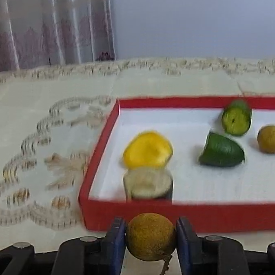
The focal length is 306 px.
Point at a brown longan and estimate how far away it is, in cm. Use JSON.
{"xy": [150, 236], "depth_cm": 13.0}
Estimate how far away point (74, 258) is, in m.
0.087
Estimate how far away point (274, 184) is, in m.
0.261
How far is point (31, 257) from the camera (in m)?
0.091
